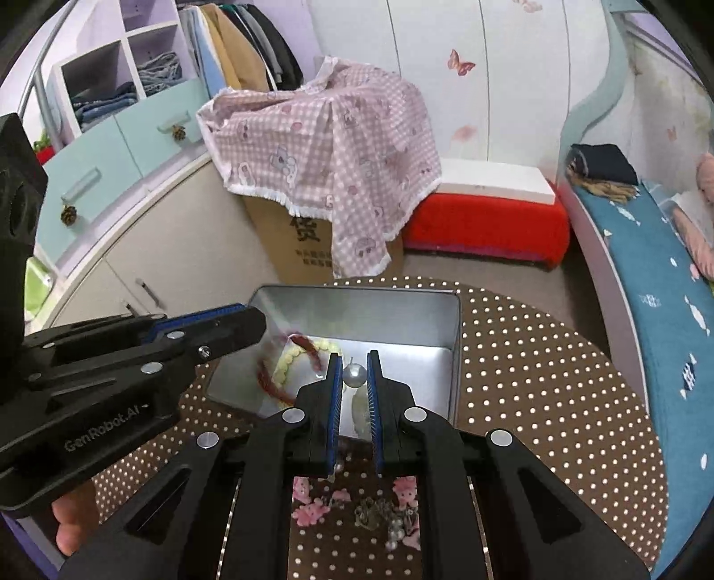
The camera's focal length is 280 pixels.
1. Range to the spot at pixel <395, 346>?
218 millimeters
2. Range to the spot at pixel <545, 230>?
934 millimeters
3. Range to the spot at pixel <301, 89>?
919 millimeters
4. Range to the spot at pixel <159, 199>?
592 millimeters
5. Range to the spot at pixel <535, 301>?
999 millimeters
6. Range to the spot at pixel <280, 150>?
641 millimeters
